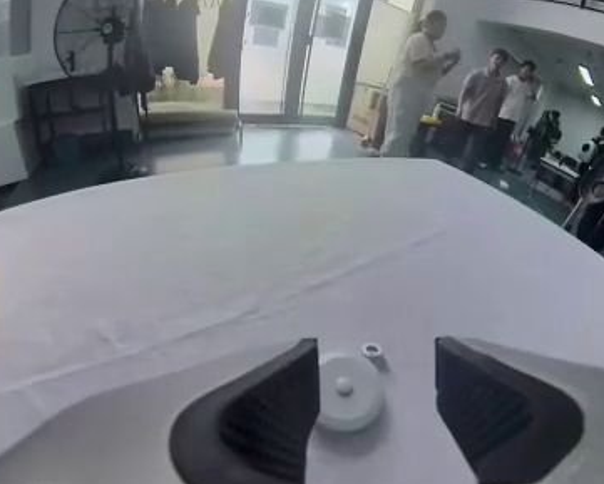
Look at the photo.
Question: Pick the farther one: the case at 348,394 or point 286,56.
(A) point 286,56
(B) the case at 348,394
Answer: A

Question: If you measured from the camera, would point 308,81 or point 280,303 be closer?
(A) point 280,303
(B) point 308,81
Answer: A

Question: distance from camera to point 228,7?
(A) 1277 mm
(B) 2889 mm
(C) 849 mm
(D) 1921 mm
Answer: D

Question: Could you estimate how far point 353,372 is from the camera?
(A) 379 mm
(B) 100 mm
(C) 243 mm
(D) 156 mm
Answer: D

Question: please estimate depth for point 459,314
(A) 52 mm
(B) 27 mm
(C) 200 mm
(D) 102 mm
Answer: C

